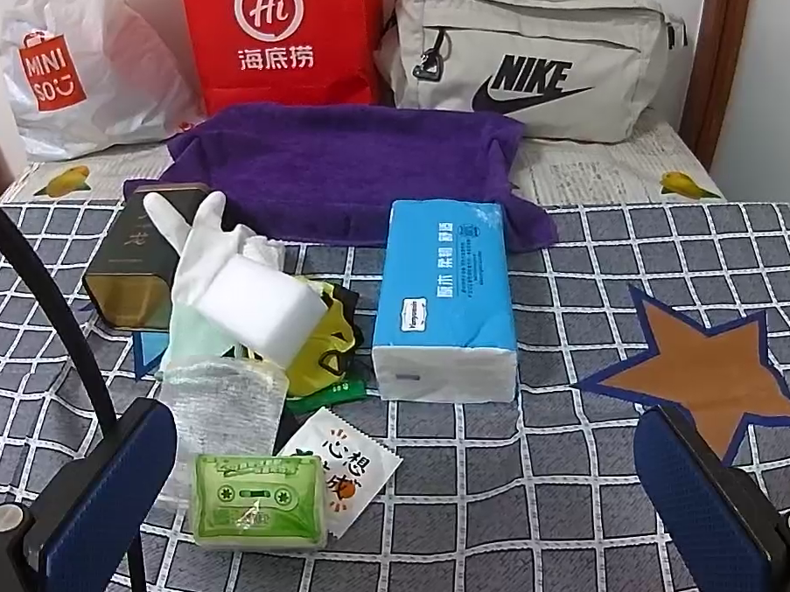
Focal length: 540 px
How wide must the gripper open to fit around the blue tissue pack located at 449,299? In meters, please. Best guess: 0.084 m.
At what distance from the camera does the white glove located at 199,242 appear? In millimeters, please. Its depth is about 386 mm.
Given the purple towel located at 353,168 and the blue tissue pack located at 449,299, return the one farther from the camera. Probably the purple towel.
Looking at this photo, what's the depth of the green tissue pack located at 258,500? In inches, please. Maybe 10.2 in.
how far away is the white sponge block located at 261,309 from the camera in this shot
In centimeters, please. I'd say 32.1 cm.
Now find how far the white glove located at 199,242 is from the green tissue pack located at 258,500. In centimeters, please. Roughly 20.3 cm.
